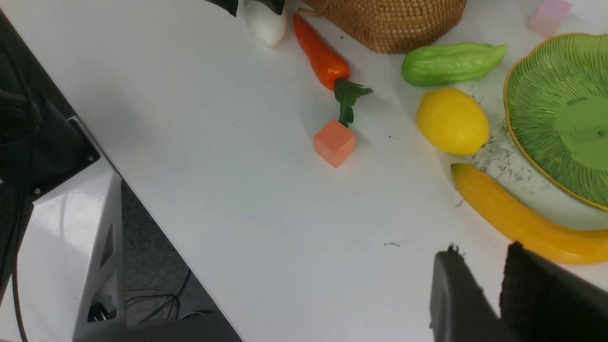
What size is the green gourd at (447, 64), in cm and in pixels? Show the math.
Real size ≈ 12.4 cm
Edge pixels: (401, 68), (501, 60)
Size in pixels = √((501 - 401)² + (68 - 60)²) = 100 px
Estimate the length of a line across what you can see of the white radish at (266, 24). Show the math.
Real size ≈ 5.8 cm
Edge pixels: (245, 18), (286, 30)
Size in pixels = √((286 - 245)² + (30 - 18)²) = 43 px
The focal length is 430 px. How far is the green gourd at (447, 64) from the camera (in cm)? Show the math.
Distance = focal length · real size / size in pixels = 430 · 12.4 / 100 = 53.3 cm
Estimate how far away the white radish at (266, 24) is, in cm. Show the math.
Distance = focal length · real size / size in pixels = 430 · 5.8 / 43 = 58.0 cm
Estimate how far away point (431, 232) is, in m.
0.474
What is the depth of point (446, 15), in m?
0.564
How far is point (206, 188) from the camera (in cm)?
51.9
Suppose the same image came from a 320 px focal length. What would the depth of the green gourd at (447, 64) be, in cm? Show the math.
Distance = focal length · real size / size in pixels = 320 · 12.4 / 100 = 39.7 cm
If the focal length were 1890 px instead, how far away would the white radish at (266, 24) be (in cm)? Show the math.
Distance = focal length · real size / size in pixels = 1890 · 5.8 / 43 = 254.9 cm
